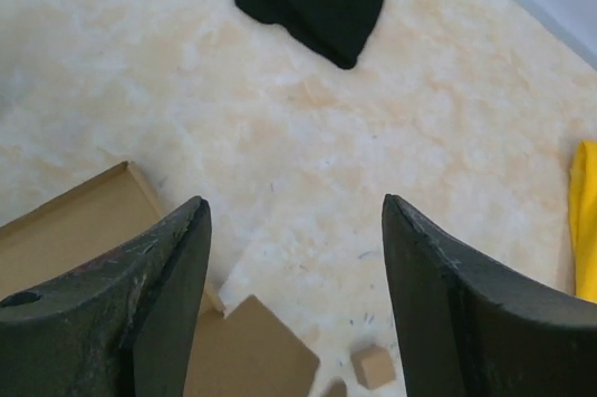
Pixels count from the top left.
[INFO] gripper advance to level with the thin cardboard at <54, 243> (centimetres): 8.9
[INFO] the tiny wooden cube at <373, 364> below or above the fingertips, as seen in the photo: below
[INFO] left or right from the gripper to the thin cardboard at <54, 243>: left
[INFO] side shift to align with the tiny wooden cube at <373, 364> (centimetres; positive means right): 5.5
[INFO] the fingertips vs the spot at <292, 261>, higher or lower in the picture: higher
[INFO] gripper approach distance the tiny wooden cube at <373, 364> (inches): 1.1
